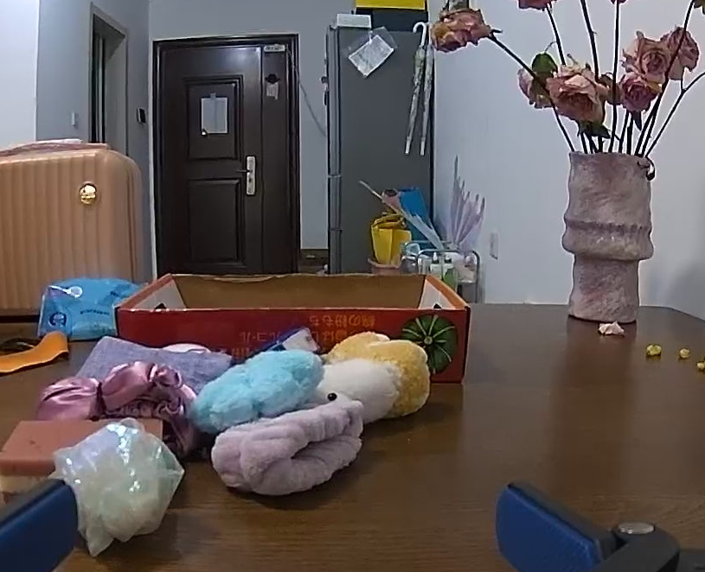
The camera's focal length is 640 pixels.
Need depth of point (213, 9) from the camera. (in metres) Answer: 4.77 metres
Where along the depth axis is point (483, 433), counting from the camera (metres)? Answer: 0.47 metres
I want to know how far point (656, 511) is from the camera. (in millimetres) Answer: 346 millimetres
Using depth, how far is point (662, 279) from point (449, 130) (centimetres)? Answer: 203 centimetres
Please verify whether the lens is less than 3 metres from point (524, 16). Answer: yes
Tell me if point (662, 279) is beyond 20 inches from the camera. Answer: yes
